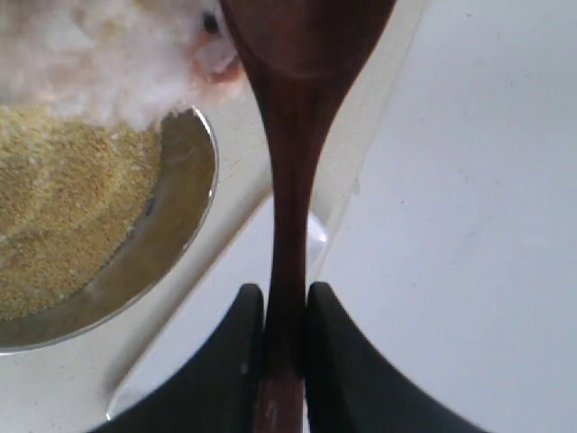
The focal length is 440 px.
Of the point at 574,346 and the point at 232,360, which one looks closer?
the point at 232,360

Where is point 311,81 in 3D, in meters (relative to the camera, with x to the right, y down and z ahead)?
(0.005, -0.025, 0.096)

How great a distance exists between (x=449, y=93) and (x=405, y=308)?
260 mm

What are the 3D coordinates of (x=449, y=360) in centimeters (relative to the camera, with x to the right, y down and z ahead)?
(19.0, 19.0, 52.2)

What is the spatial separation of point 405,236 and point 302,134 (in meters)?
0.46

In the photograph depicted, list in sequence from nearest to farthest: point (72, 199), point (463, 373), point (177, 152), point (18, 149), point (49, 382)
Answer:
point (18, 149)
point (72, 199)
point (177, 152)
point (49, 382)
point (463, 373)

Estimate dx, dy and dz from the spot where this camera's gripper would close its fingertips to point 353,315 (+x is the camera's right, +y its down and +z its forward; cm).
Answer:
(9.2, 12.8, 48.5)

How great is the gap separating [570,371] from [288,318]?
457 mm

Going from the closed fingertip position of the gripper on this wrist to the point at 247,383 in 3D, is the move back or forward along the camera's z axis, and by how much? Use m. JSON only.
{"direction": "back", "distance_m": 0.044}

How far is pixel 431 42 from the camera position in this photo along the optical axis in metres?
0.46

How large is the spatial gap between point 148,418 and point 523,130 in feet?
1.46

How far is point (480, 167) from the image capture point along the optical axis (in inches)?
17.90

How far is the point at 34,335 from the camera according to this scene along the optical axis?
0.20 m

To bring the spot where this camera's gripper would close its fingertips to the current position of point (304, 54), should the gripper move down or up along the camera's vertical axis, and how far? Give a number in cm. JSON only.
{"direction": "up", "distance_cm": 6.3}

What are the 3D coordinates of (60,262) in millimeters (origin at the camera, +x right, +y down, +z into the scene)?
(-109, 32, 217)

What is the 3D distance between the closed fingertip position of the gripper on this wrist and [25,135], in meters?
0.13

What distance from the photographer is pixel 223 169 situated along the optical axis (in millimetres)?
344

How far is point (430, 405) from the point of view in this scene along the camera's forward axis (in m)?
0.07

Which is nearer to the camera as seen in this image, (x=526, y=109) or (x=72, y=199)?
(x=72, y=199)

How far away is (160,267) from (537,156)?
1.171 feet

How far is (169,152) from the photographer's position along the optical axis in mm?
237

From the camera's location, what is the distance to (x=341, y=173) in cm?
50.8

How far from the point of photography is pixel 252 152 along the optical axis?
1.185 feet

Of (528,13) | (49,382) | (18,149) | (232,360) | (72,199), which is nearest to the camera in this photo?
(232,360)

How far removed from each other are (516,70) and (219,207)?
0.30m

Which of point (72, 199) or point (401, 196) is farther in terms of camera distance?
point (401, 196)

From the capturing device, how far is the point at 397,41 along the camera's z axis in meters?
0.45
